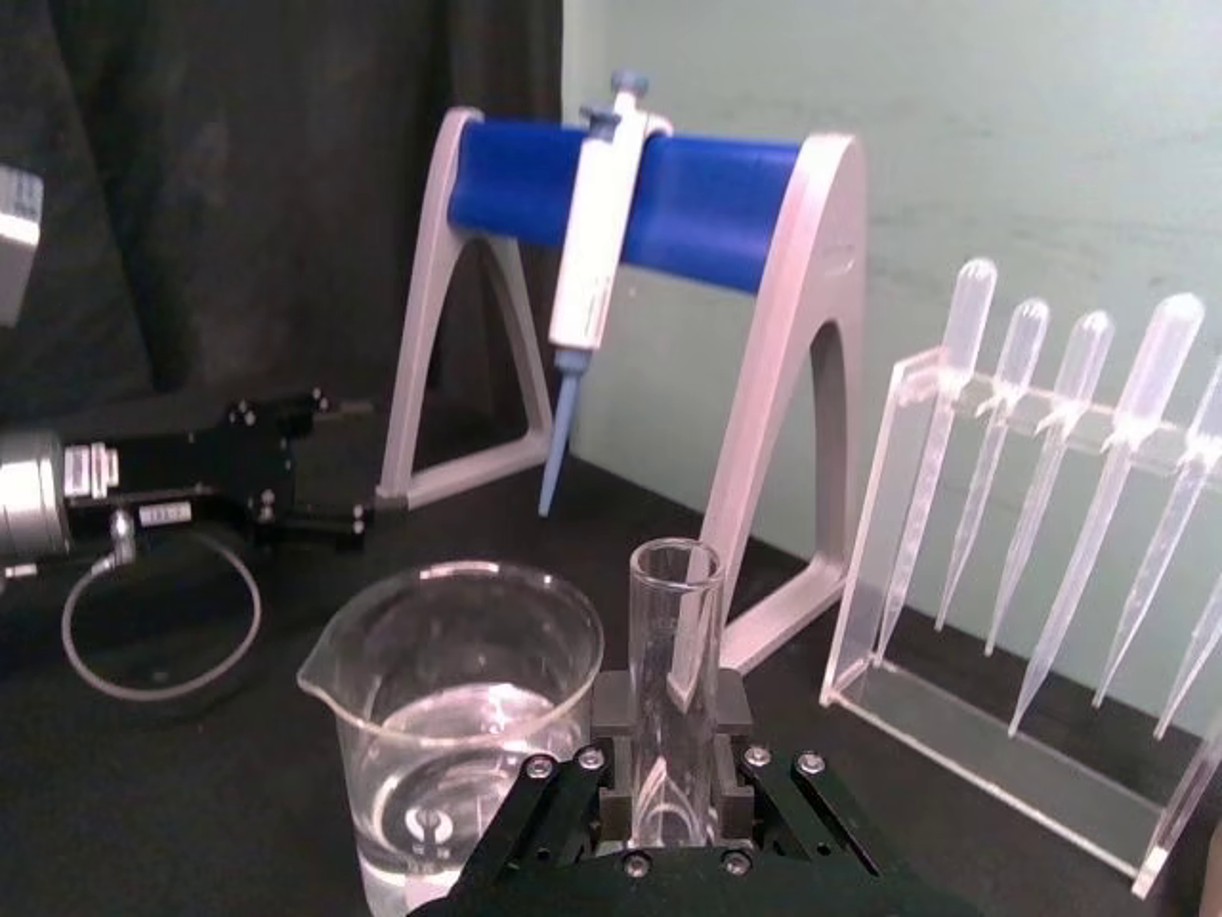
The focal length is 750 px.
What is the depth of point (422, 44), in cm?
77.5
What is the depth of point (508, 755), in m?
0.22
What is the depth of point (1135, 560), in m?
0.65
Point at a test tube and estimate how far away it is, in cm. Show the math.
Position in the image: (676, 572)
Opposite edges: (632, 692), (715, 692)
Size in the image = 715 − 632 = 83 px
Actual size ≈ 1.6 cm
Depth = focal length × actual size / size in the image = 750 × 1.6 / 83 = 14.5 cm
